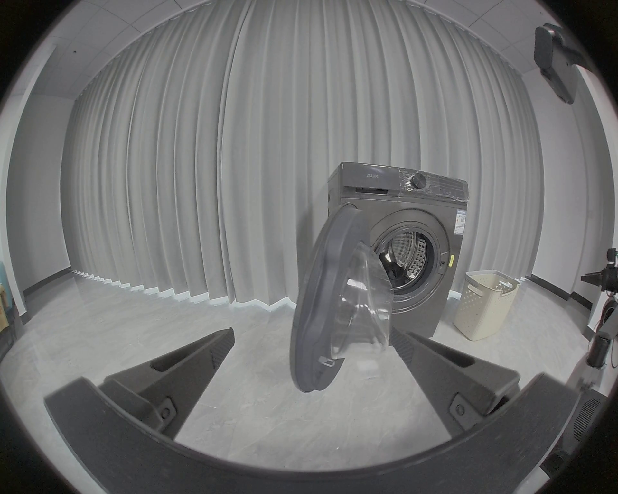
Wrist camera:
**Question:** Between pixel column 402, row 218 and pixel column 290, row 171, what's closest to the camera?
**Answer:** Pixel column 402, row 218.

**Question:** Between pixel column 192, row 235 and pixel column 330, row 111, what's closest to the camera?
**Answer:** Pixel column 330, row 111.

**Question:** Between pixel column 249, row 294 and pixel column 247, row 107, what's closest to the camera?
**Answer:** Pixel column 247, row 107.

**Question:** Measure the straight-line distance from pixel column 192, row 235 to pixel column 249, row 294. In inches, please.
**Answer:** 23 inches.

